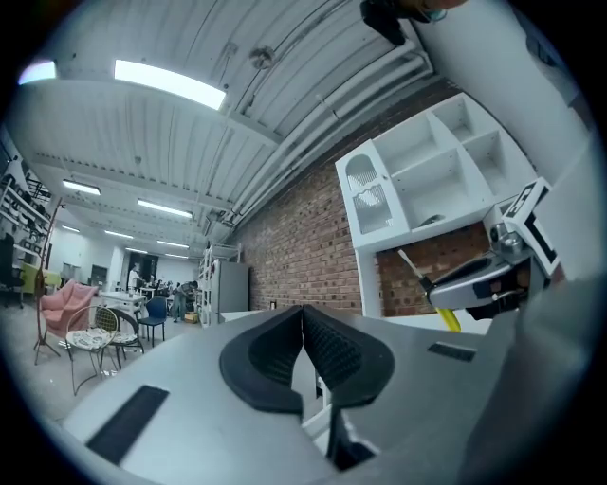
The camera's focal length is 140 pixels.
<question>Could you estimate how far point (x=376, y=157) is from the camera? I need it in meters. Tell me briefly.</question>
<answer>0.73 metres.</answer>
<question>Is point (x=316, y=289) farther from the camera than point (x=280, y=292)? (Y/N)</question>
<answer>N</answer>
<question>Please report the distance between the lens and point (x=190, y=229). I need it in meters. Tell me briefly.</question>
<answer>Looks like 3.63 metres.</answer>
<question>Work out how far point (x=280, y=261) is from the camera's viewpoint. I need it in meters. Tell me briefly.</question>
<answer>Approximately 1.87 metres.</answer>
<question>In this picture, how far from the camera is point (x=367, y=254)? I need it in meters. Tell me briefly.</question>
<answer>0.86 metres from the camera.</answer>
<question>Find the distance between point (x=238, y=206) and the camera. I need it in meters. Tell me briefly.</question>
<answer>2.51 metres from the camera.</answer>
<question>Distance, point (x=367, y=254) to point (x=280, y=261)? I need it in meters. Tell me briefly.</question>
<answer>That's roughly 1.25 metres.</answer>
